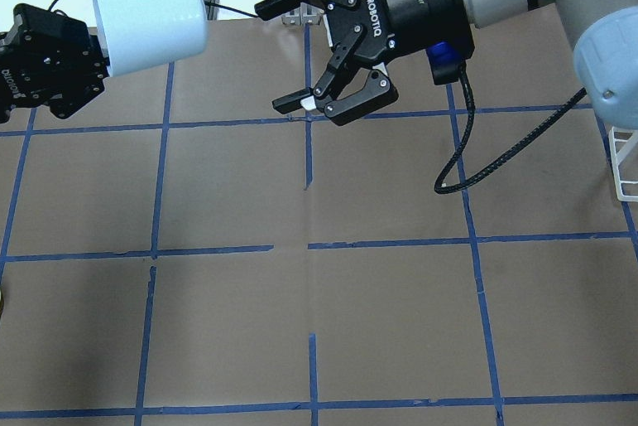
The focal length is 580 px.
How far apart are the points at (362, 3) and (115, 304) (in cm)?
58.1
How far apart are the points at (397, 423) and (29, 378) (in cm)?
52.1
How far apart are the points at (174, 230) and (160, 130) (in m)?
0.20
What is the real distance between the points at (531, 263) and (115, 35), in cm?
66.0
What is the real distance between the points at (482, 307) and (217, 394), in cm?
39.6
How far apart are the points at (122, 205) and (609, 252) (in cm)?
75.6
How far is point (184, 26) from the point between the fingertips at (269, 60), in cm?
8.2
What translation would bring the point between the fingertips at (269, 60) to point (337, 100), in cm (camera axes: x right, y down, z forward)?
5.8, 4.8, -4.2
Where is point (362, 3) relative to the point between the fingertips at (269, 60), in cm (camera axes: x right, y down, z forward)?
7.8, -3.0, -4.6
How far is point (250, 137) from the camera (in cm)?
97.9
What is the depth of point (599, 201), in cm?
88.9
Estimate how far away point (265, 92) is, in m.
1.01
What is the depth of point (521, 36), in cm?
102.6
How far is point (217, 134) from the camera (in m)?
0.98
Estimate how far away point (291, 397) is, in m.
0.79
